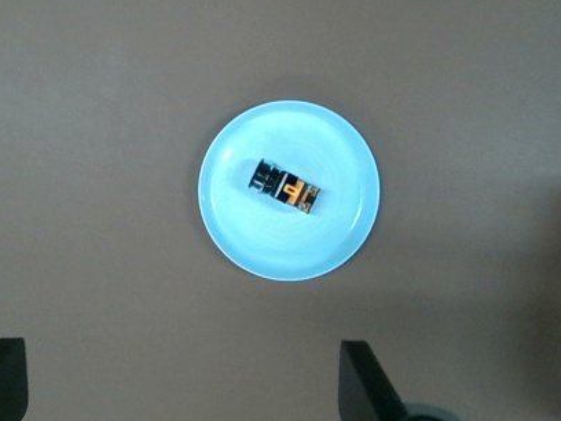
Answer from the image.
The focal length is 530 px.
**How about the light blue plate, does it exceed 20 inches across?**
No

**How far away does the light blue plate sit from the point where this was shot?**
It's 22.1 inches away.

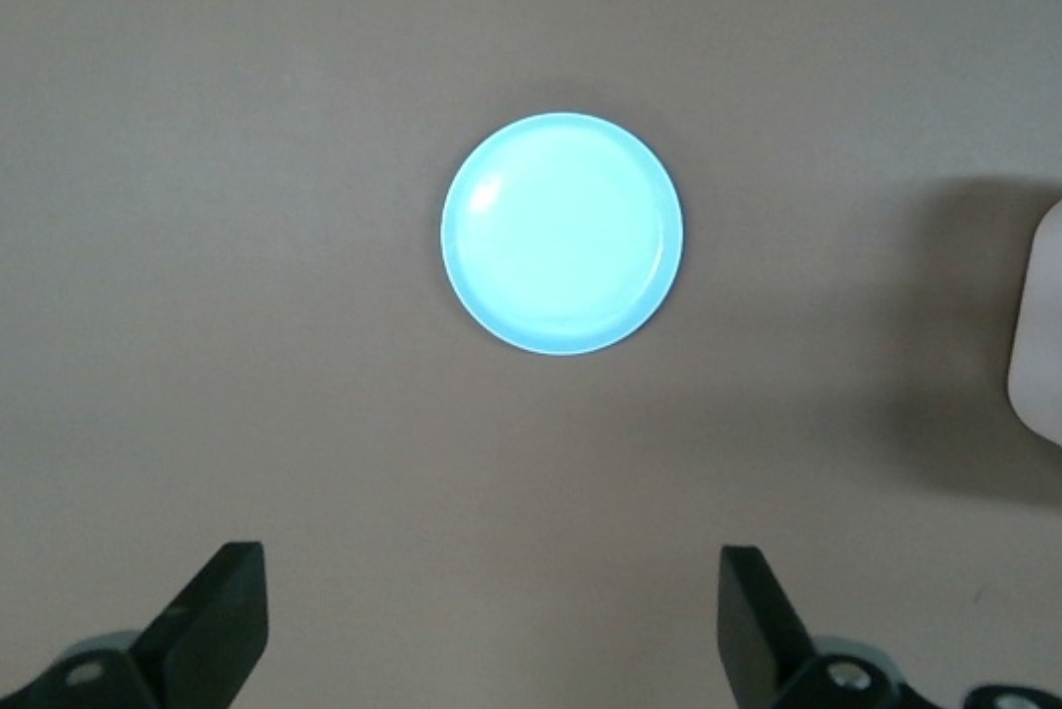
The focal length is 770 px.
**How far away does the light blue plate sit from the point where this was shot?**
It's 23.8 inches away.

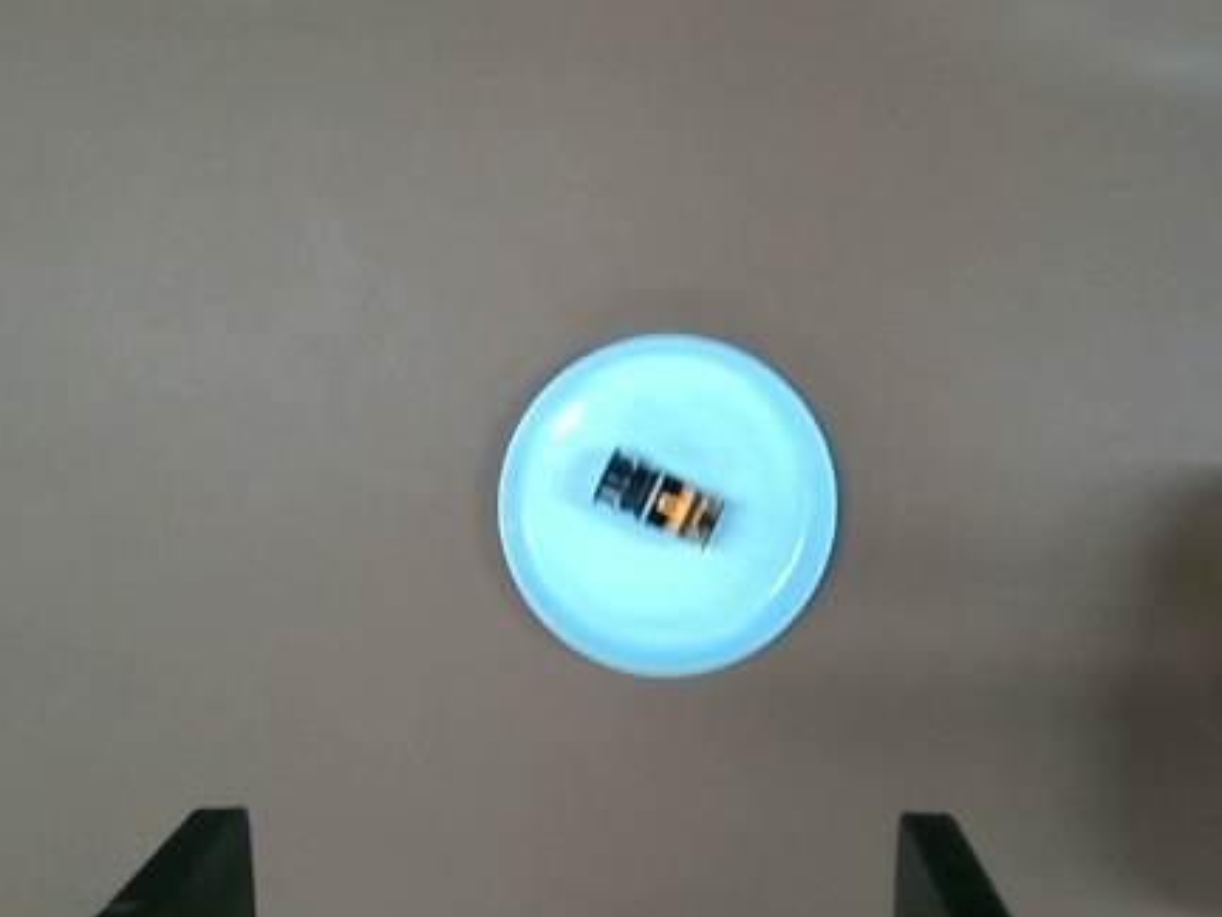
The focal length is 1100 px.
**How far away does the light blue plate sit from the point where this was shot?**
It's 24.3 inches away.

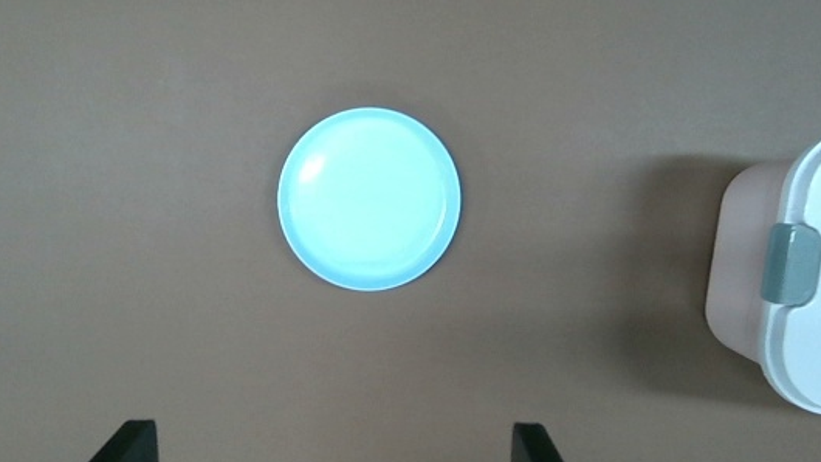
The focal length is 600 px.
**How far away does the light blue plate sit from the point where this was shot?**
It's 24.5 inches away.

